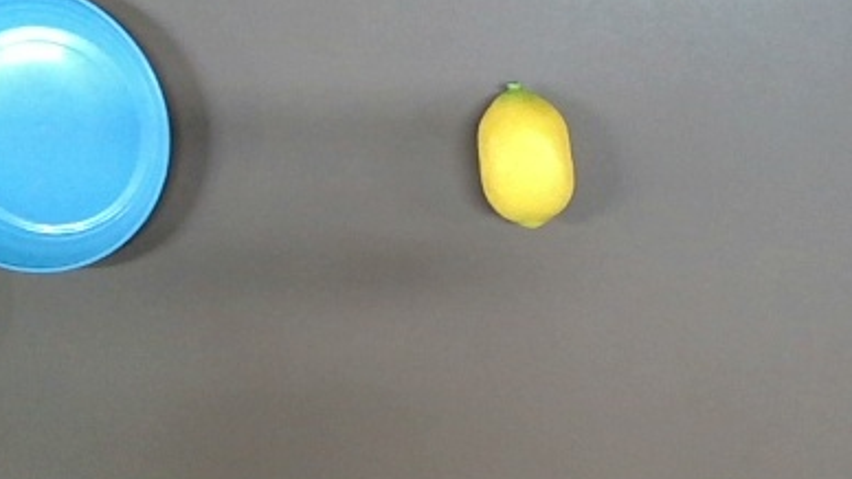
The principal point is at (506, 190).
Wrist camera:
position of the smooth oval yellow lemon wrt camera, x right, y down, z forward, units centimetres?
(1.1, -3.5, 51.3)
